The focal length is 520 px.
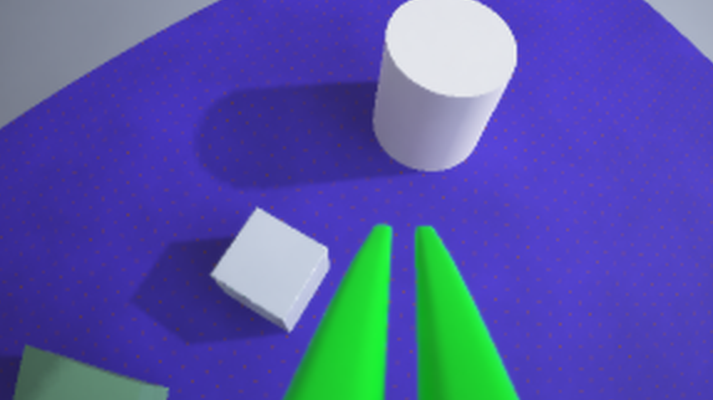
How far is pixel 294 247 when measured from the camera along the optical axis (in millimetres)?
220

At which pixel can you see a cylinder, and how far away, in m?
(440, 80), 0.213 m

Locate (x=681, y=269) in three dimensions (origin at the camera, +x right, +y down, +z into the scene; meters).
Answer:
(0.186, 0.046, 0.260)

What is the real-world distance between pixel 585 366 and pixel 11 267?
0.30m

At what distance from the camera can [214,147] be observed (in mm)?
276

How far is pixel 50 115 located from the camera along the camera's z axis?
10.90 inches

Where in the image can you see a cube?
[272, 269]

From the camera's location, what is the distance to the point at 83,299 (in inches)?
9.41

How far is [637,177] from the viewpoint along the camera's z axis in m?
0.28

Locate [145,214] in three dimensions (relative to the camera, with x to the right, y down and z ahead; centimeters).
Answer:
(-11.0, 1.0, 25.9)

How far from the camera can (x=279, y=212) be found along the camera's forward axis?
0.866 ft

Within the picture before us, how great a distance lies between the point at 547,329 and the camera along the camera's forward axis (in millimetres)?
246

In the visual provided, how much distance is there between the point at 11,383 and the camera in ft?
0.71
